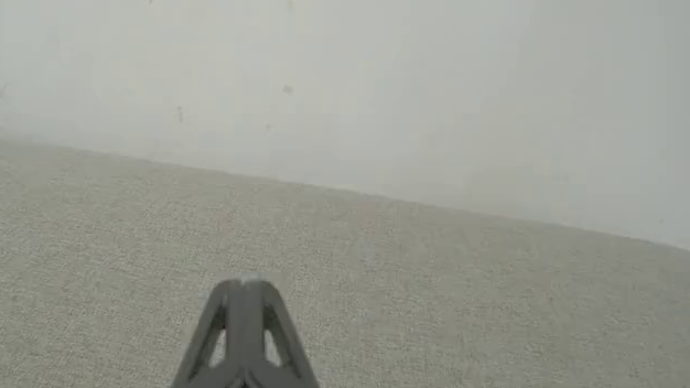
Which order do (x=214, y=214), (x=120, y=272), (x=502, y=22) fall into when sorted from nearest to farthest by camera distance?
(x=120, y=272)
(x=214, y=214)
(x=502, y=22)

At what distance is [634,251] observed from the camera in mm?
516

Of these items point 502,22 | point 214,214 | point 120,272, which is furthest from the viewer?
point 502,22

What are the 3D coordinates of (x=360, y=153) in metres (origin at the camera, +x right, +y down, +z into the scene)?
(0.017, -0.045, 0.639)

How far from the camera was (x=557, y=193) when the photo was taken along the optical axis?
2.136ft

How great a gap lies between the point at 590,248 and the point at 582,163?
0.524 feet

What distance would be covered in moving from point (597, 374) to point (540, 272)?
103mm

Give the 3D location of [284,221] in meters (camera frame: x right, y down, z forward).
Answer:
(-0.047, 0.022, 0.429)

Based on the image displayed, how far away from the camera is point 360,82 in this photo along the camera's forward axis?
1.955 ft

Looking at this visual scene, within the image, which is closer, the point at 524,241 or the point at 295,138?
the point at 524,241

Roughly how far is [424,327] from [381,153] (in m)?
0.322

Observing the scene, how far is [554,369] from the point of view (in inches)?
13.37

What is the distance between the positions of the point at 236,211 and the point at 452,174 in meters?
0.301

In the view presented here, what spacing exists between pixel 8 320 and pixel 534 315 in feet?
1.085

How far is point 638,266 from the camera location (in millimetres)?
491

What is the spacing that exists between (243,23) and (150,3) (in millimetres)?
102

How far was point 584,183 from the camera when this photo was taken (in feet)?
2.110

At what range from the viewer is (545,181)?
645 mm

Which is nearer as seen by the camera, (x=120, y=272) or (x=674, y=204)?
(x=120, y=272)

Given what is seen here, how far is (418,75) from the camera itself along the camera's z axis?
0.589 meters

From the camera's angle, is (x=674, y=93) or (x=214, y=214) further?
(x=674, y=93)

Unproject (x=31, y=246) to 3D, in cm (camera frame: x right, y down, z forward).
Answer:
(-20.8, 3.5, 33.3)

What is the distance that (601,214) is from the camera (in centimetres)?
66.1
